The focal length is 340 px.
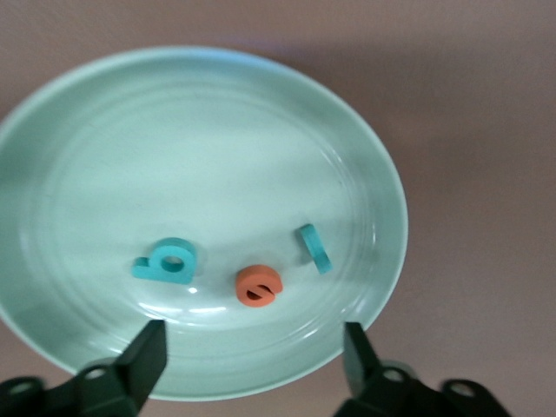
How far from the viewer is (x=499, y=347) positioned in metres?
0.26

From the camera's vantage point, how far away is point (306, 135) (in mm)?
156

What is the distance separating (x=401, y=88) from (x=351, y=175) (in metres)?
0.05

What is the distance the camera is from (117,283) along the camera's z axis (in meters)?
0.18

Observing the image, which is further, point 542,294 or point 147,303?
point 542,294

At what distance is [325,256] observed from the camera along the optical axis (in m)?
0.18

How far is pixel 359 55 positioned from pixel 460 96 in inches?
2.25

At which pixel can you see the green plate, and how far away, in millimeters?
(216, 129), 152 millimeters

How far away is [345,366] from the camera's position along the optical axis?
5.73 inches

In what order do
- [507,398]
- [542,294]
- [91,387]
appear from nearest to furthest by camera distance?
1. [91,387]
2. [542,294]
3. [507,398]

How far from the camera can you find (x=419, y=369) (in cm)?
26.1

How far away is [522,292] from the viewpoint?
23.4 centimetres

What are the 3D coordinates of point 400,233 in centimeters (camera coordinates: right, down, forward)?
(6.0, 1.2, 16.6)

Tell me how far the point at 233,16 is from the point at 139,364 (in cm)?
14.0

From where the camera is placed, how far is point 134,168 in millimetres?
156

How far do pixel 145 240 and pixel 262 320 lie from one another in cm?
8.6

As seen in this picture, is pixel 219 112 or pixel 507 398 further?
pixel 507 398

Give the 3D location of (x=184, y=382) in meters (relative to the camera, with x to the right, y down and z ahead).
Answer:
(-0.059, 0.108, 0.208)
